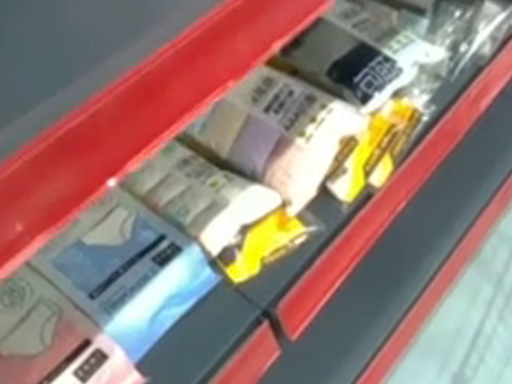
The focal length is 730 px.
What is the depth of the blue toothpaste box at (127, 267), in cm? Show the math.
True size ≈ 11.6 cm
Edge pixels: (86, 312), (169, 223)
Size in pixels = √((169 − 86)² + (312 − 223)²) = 122 px
Depth = focal length × true size / size in pixels = 730 × 11.6 / 122 = 69.4 cm
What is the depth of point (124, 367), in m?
0.629
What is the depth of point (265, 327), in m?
0.696
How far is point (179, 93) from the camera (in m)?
0.340
